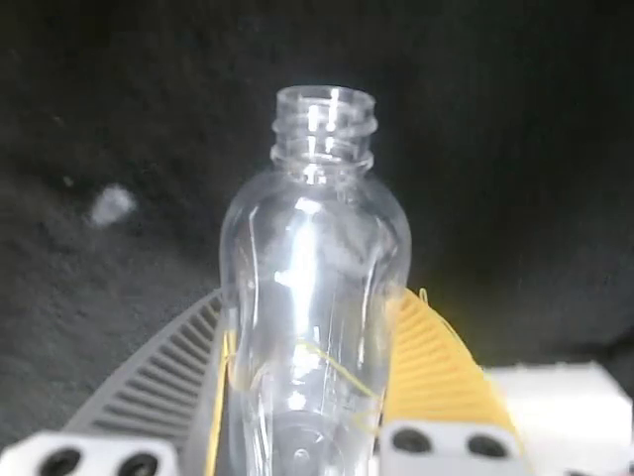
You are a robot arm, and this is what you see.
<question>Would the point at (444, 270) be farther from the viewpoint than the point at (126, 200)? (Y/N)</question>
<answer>Y</answer>
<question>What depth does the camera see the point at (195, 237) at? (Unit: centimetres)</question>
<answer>12.8 cm</answer>
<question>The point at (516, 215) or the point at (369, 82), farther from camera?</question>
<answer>The point at (516, 215)</answer>
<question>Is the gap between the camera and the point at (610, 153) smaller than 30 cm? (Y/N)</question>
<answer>Y</answer>
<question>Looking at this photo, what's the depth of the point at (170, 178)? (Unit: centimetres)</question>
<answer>11.9 cm</answer>
